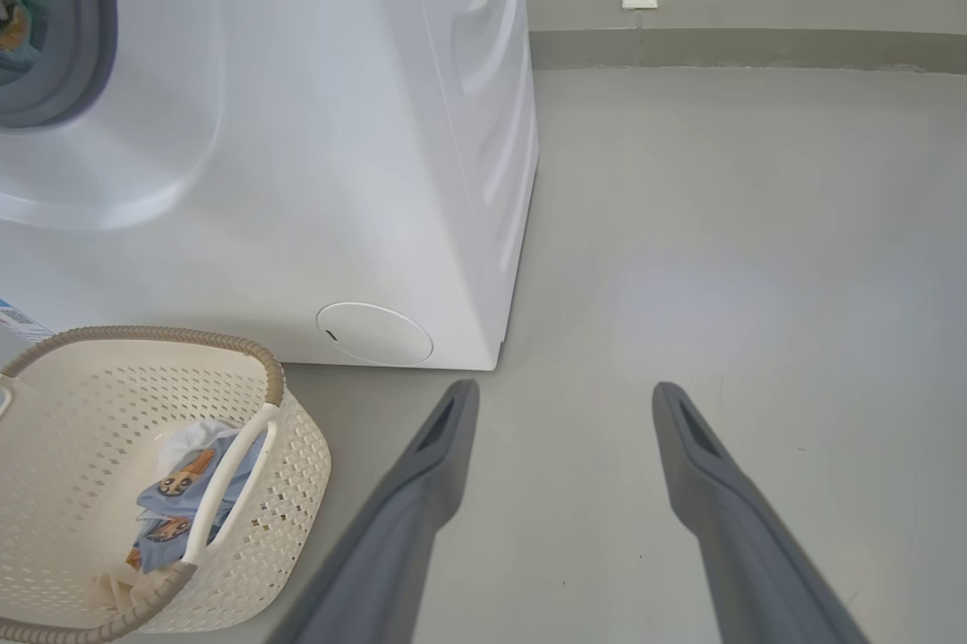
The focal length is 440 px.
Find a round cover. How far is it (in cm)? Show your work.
Position in the image: (374, 334)
Opposite edges: (319, 314), (431, 353)
Apparent span = sqrt((431 - 319)**2 + (353 - 314)**2) = 119 px
True span ~ 10.6 cm
Distance = focal length * true span / apparent span = 440 * 10.6 / 119 = 39.2 cm
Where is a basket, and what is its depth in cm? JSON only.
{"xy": [158, 336], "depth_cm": 36.6}
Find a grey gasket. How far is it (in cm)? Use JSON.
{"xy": [67, 81], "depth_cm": 24.2}
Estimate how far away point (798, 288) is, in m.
0.517
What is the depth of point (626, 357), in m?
0.474
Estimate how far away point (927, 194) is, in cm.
60.1
